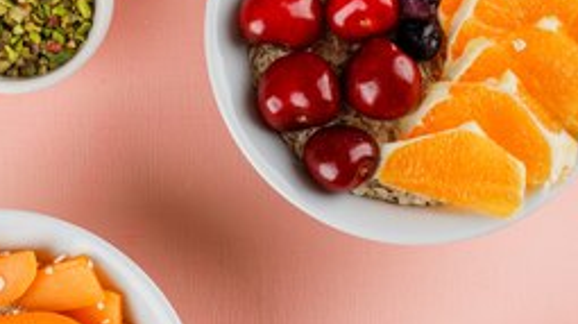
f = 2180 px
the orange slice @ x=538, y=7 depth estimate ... 27.6 inches
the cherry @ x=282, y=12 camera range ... 28.1 inches
